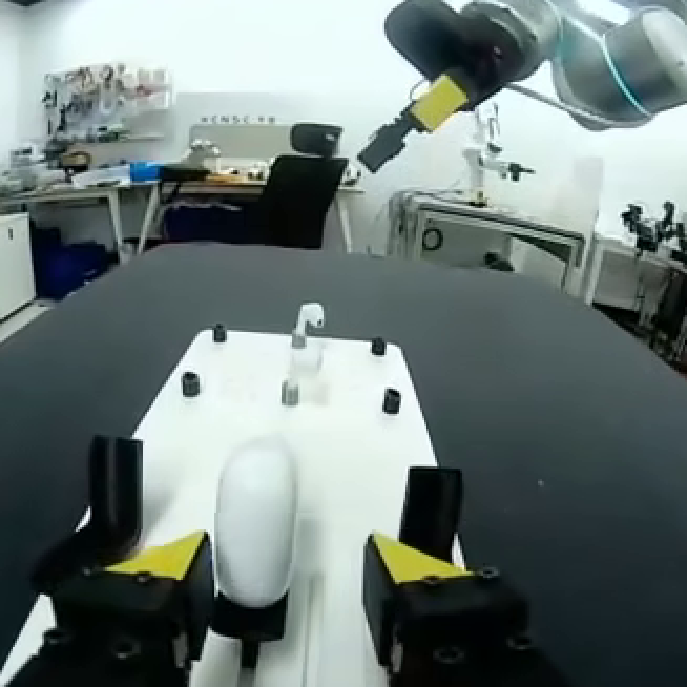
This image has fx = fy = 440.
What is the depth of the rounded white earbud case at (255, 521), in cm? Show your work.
True size ≈ 2.3 cm
Opposite edges: (214, 518), (296, 524)
Size in the image = sqrt((296 - 214)^2 + (524 - 518)^2) = 82 px
Depth = focal length * true size / size in the image = 440 * 2.3 / 82 = 12.3 cm
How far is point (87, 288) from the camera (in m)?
0.470
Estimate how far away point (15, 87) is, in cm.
258.0
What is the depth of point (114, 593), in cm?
7.2
